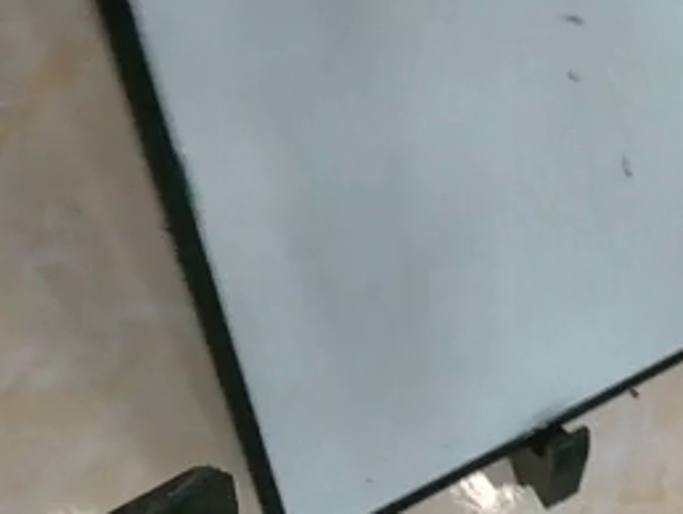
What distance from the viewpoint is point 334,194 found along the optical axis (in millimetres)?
213

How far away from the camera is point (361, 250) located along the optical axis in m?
0.224

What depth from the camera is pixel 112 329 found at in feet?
0.928

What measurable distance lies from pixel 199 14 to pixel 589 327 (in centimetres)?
14.4

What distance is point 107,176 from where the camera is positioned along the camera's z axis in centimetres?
28.4

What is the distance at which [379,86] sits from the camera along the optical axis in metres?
0.203

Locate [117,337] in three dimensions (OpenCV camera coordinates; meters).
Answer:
(-0.057, 0.022, 0.283)

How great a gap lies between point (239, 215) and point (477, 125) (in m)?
0.054

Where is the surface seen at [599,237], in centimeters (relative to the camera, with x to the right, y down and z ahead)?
(6.5, -0.5, 25.8)

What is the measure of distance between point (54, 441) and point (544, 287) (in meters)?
0.131

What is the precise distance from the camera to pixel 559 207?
24.5 cm

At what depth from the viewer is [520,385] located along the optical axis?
0.277 metres

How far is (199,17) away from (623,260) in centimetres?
13.6

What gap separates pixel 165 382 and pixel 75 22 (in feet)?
0.310

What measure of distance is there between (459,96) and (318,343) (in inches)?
2.46

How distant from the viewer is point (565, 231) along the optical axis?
9.86 inches

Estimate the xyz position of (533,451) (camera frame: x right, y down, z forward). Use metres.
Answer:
(0.056, 0.057, 0.295)

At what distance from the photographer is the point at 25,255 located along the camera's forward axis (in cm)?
27.7
